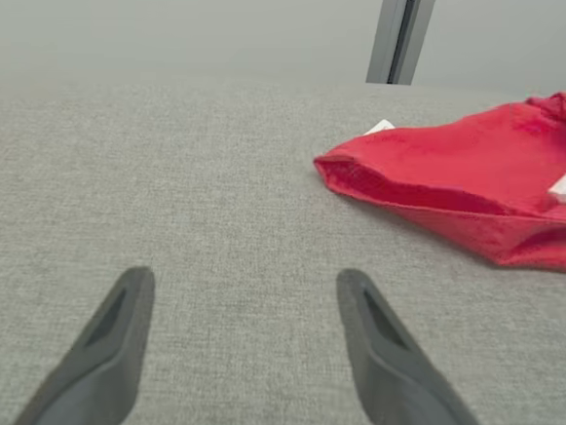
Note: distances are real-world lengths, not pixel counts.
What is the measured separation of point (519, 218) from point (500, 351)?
5.9cm

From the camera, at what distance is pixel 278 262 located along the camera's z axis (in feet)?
0.648

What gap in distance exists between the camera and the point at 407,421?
69 millimetres

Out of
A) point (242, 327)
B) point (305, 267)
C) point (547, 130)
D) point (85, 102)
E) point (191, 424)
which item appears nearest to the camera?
point (191, 424)

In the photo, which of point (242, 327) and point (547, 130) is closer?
point (242, 327)

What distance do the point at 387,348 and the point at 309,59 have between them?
2.055 feet

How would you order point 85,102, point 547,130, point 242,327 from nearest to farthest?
point 242,327
point 547,130
point 85,102

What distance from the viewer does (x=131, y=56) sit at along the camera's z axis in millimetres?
654

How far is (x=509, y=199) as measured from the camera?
21.3cm

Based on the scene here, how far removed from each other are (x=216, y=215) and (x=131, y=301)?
0.133 metres

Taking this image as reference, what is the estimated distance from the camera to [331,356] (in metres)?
0.163

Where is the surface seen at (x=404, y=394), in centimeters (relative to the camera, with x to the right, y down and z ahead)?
(1.9, 2.8, 7.2)

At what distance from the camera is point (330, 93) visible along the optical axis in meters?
0.363

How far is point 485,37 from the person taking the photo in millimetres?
650

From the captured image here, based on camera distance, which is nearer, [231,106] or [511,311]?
[511,311]

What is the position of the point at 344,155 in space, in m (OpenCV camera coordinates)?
(0.030, -0.028, 0.235)

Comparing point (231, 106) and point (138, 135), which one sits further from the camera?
point (231, 106)

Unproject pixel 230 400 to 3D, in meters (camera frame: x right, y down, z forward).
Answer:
(-0.017, 0.060, 0.147)

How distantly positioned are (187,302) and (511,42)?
63.7 centimetres

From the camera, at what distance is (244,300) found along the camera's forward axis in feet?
0.590

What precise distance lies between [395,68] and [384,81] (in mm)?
28

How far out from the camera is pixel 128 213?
217mm

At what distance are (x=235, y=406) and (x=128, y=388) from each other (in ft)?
0.247
